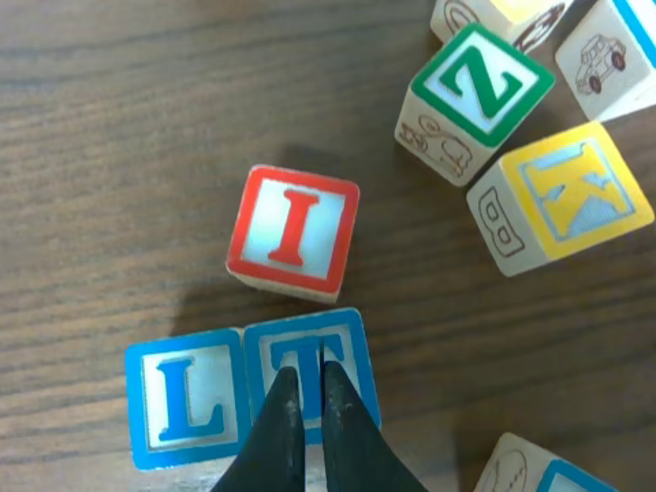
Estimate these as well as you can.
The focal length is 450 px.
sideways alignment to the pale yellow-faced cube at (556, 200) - Right 2.6 in.
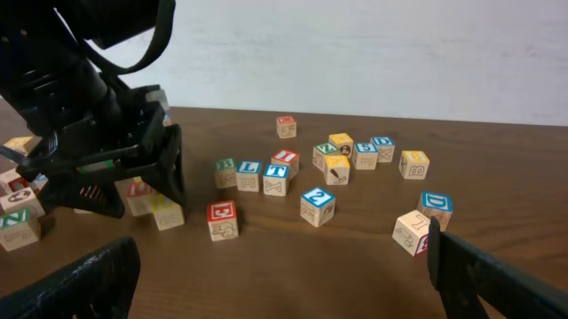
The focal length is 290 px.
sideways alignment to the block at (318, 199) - Right 1.6 in.
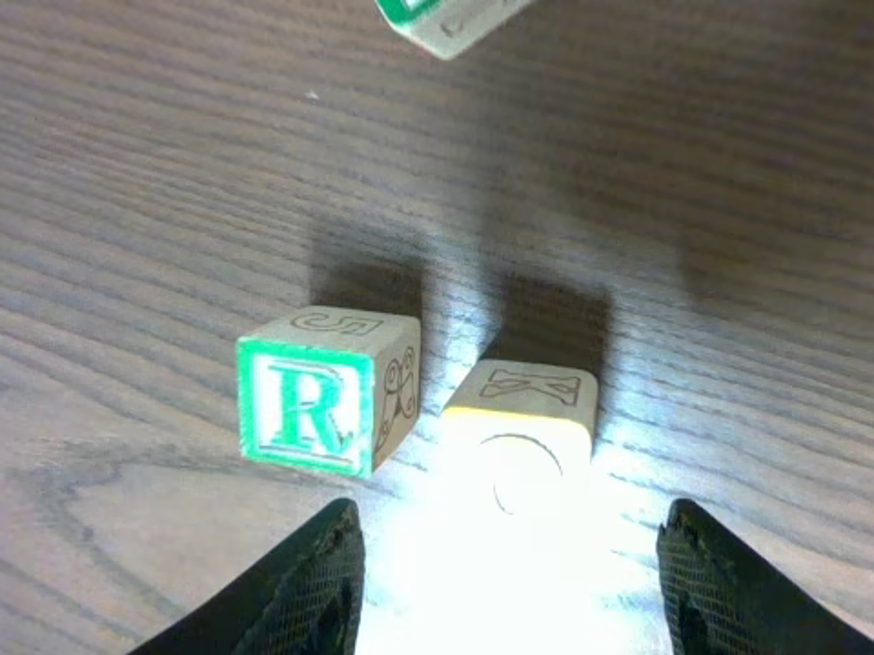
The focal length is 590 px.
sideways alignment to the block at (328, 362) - Left 1.4 in.
